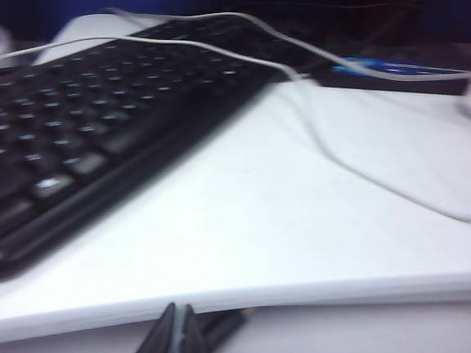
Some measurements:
Operator: how much further forward from fingertips to the keyboard seen at 70,124
A: 10in B: 6in
Robot: B
Operator: The keyboard seen at 70,124 sits on which side of the fingers, left or right?
A: right B: left
Robot: B
